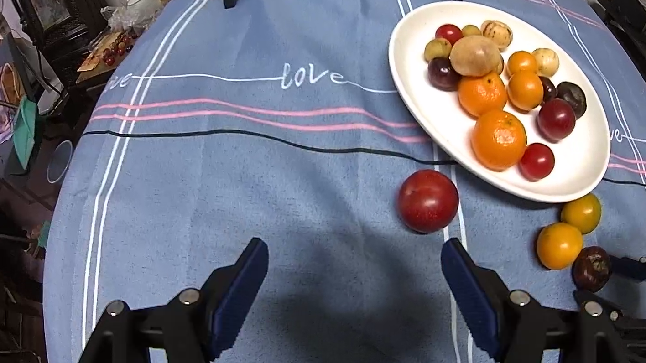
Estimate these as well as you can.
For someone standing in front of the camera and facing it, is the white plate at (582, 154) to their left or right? Left.
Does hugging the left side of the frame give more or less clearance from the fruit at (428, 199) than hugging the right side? More.
